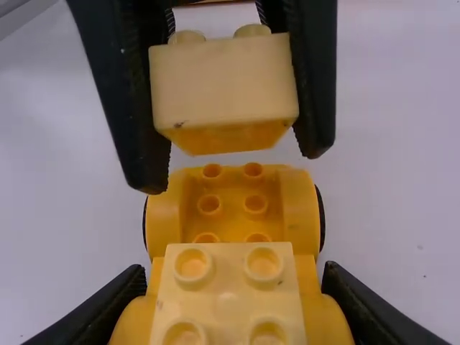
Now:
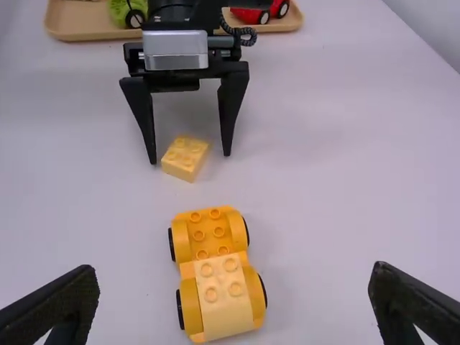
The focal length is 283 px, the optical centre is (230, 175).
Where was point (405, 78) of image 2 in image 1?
out of view
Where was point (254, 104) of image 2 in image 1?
[342, 56]
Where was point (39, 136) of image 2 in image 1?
[47, 81]
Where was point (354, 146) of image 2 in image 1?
out of view
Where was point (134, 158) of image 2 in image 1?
hidden
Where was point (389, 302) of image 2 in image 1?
on the gripper
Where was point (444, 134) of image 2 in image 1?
out of view
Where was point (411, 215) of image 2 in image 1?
out of view
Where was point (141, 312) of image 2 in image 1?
out of view
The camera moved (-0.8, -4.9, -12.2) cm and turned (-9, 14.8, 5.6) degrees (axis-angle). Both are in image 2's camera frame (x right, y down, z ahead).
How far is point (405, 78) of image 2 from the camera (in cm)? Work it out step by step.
In image 1: out of view, so can't triangulate
Depth ≈ 39.8 cm
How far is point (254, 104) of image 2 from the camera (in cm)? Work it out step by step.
In image 1: (342, 56)
Lens distortion: small
With the camera's turn undone = (342, 56) rotated by (9, -14.8, -5.6) degrees = (255, 2)
Shift in y = 2 − 104 = -102 px
Pixels from centre = 2 − 175 = -173 px
Depth = (focal length × move down − pixels from centre × move ahead) ÷ shift = (283 × (-4.9) − (-173) × (-12.2)) ÷ (-102) = (-1386.7 − 2110.6) ÷ (-102) = -3497.3 ÷ (-102) = 34.3 cm
